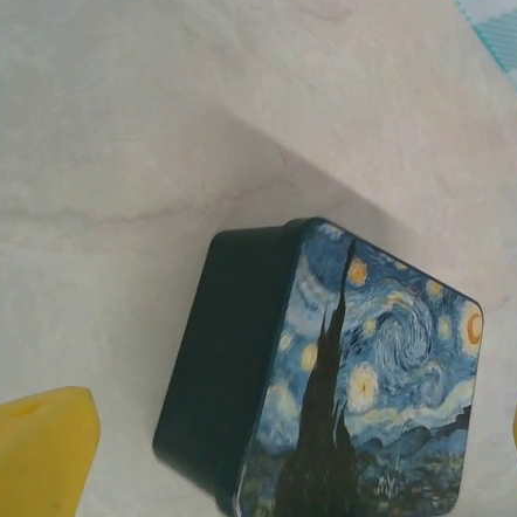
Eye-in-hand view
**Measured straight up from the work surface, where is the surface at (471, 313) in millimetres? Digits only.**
76

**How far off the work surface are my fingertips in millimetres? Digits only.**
148

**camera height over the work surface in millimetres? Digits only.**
217

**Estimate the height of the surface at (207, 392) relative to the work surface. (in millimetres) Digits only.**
37

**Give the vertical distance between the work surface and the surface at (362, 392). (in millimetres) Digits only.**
75

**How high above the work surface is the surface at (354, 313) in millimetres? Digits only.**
76

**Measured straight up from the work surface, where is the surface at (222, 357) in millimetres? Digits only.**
41

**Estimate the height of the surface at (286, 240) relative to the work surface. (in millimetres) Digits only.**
68

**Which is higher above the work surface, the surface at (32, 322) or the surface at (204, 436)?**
surface at (204, 436)

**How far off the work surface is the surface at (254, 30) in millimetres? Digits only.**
0

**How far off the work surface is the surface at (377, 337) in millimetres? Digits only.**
76

